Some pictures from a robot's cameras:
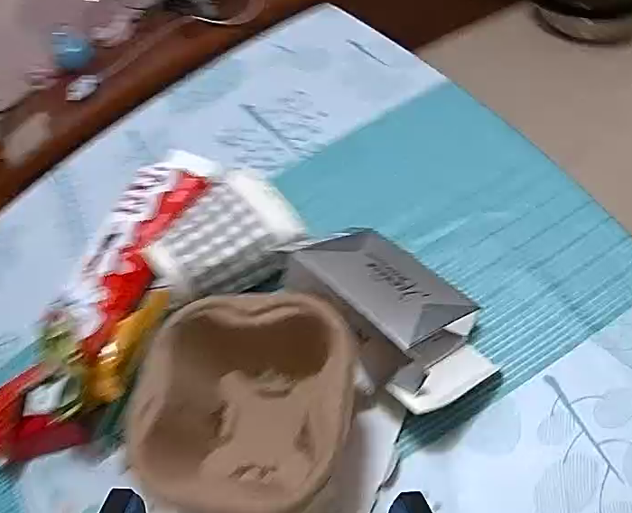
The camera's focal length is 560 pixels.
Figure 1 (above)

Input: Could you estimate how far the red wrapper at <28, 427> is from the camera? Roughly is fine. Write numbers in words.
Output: Thirty-one centimetres.
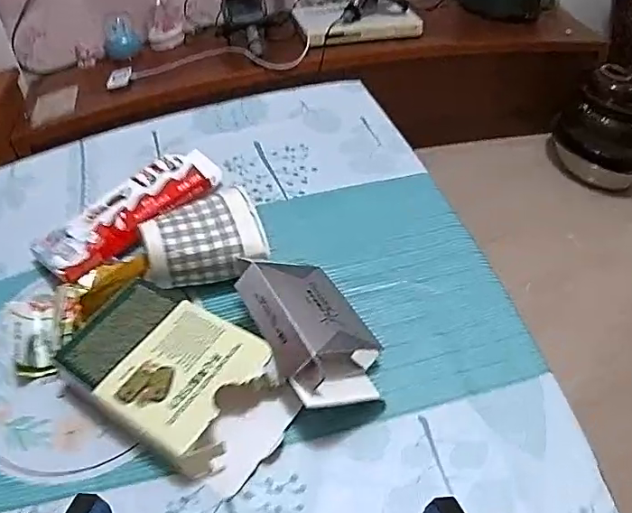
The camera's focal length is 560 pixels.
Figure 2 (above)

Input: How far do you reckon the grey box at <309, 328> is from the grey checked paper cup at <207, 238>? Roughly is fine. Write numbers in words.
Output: Eleven centimetres.
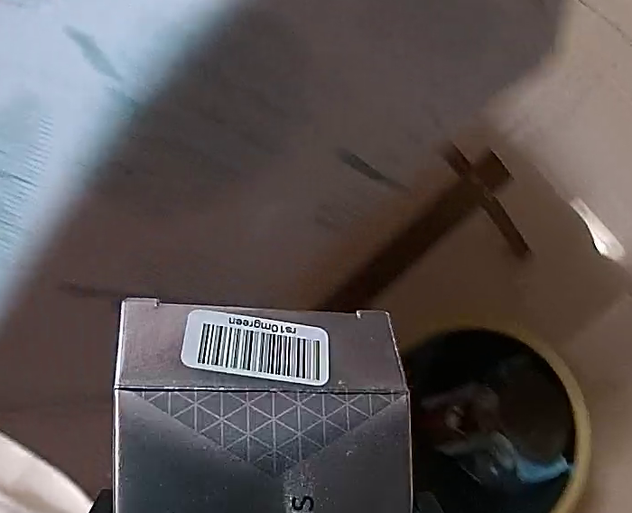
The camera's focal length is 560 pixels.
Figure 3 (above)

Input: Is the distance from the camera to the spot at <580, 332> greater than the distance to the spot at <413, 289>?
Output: No.
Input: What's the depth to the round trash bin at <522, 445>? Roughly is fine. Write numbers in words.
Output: Fifty-six centimetres.
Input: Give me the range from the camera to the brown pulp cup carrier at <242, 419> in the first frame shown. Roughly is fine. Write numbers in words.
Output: Twenty-six centimetres.
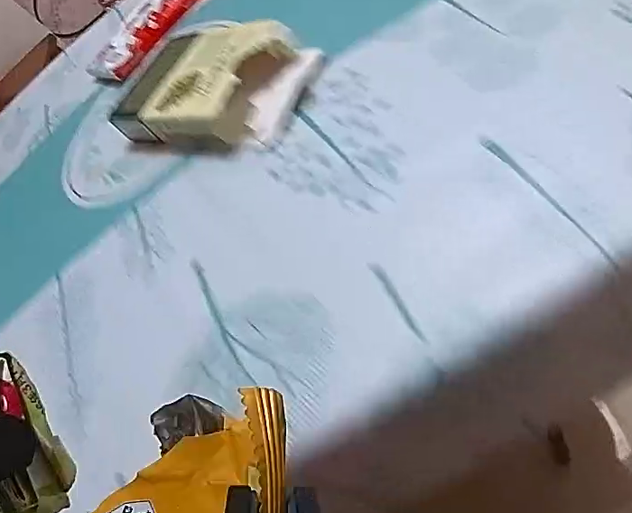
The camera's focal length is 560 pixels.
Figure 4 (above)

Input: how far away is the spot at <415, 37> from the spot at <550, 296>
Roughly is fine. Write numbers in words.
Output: Nineteen centimetres.
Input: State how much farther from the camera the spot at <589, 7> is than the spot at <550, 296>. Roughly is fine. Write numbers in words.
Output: Seven centimetres.
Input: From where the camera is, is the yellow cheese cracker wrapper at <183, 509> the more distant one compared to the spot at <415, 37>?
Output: No.
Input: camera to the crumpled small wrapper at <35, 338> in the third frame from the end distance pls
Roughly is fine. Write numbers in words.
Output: Thirty-eight centimetres.
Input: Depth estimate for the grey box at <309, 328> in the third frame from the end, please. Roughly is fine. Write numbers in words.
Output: Thirty-four centimetres.
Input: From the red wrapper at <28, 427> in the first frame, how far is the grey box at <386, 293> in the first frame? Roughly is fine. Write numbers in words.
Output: Twenty-four centimetres.
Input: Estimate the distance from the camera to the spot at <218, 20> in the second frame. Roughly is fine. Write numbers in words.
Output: One hundred fifty-nine centimetres.
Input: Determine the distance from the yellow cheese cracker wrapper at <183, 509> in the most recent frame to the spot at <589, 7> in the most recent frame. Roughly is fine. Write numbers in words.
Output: Thirty-two centimetres.
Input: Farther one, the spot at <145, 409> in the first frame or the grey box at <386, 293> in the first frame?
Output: The grey box at <386, 293> in the first frame.
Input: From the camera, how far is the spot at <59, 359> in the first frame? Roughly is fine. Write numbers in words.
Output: Twenty-nine centimetres.
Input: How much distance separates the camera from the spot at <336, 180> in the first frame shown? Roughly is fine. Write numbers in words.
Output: Thirty-nine centimetres.
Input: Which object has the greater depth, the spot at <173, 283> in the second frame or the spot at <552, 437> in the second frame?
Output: The spot at <173, 283> in the second frame.
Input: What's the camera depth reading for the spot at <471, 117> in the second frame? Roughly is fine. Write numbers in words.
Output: One hundred sixty-five centimetres.
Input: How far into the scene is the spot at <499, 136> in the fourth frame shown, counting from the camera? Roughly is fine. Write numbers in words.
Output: Twenty-six centimetres.
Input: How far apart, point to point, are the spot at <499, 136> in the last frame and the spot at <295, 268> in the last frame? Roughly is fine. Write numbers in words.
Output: Twelve centimetres.
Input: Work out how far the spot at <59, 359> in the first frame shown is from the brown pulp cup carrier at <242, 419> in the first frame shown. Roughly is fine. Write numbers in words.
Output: Eleven centimetres.
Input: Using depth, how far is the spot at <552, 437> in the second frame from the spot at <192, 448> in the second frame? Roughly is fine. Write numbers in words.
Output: Twenty-two centimetres.
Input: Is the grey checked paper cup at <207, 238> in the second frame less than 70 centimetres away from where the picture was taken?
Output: Yes.
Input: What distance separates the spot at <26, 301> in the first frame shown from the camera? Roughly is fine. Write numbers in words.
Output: Forty-three centimetres.
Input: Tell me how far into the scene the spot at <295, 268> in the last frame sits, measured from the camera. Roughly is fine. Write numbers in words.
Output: Twenty-seven centimetres.
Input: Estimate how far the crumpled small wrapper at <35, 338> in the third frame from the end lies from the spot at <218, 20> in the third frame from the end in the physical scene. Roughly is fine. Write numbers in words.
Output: One hundred forty-five centimetres.
